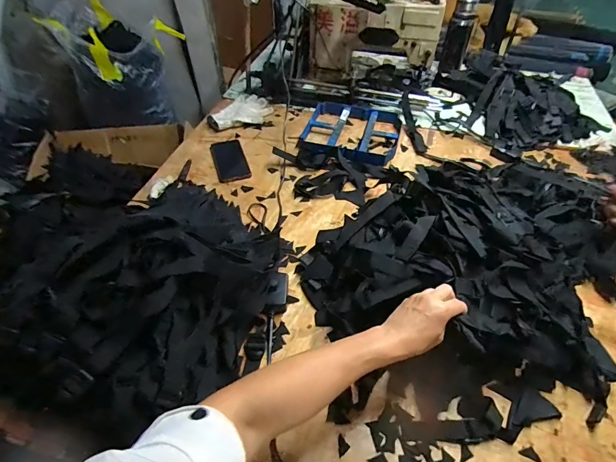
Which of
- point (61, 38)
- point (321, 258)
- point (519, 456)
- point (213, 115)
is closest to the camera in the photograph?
point (519, 456)

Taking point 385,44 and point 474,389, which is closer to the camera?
point 474,389

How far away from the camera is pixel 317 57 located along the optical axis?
128.2 centimetres

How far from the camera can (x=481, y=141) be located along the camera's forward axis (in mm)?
1015

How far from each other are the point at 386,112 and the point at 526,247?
2.160ft

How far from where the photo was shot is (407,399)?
20.55 inches

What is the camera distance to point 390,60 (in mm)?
1465

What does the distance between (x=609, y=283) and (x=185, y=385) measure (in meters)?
0.77

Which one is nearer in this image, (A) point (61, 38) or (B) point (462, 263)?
(B) point (462, 263)

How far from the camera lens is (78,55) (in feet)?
5.18

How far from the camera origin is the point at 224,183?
2.960 feet

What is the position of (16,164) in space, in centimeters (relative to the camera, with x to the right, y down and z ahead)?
(-142.6, -31.8, 182.5)

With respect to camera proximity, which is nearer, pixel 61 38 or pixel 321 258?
pixel 321 258

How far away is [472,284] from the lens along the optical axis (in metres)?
0.54

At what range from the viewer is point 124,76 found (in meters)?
1.66

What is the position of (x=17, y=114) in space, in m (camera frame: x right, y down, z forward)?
(-1.325, -0.526, 1.717)

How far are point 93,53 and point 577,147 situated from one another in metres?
1.85

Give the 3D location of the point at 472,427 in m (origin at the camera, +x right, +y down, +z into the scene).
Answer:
(0.236, 0.281, 0.480)

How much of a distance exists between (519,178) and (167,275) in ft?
2.62

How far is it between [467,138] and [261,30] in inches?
27.94

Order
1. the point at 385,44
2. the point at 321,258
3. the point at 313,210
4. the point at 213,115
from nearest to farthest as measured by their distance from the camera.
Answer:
the point at 321,258 → the point at 313,210 → the point at 213,115 → the point at 385,44

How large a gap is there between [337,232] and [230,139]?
49.0cm

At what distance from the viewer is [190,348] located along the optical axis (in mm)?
509
